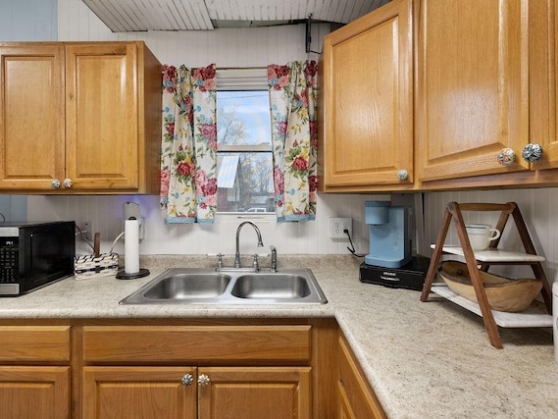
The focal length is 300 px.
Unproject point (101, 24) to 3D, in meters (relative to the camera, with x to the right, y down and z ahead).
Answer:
(-1.11, -1.15, 1.82)

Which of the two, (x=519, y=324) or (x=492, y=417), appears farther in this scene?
(x=519, y=324)

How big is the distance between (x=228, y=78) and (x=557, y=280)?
71.0 inches

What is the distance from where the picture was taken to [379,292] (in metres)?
1.30

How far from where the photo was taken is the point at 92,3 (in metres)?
1.49

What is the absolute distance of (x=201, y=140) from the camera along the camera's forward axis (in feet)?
5.81

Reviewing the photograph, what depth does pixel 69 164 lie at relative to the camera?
4.84 ft

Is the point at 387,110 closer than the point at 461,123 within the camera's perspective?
No

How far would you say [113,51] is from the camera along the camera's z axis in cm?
146

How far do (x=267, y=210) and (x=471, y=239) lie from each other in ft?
3.71

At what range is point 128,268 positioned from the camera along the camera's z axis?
156 centimetres

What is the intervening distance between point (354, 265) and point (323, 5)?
1.44 meters

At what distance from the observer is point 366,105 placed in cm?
128

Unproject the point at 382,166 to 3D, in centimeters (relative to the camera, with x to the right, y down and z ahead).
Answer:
(43, -18, 123)

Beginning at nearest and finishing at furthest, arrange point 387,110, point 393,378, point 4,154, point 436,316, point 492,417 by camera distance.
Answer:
point 492,417 < point 393,378 < point 436,316 < point 387,110 < point 4,154

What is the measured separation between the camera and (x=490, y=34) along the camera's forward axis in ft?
2.48

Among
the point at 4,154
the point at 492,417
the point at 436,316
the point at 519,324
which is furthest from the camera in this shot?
the point at 4,154

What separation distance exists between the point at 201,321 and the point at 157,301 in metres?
0.21

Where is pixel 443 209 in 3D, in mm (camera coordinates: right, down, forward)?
(815, 0, 1492)

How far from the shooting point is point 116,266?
1.63m

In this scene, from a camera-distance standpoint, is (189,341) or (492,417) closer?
(492,417)

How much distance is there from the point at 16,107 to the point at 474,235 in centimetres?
211

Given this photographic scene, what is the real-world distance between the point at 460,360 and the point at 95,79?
186 cm
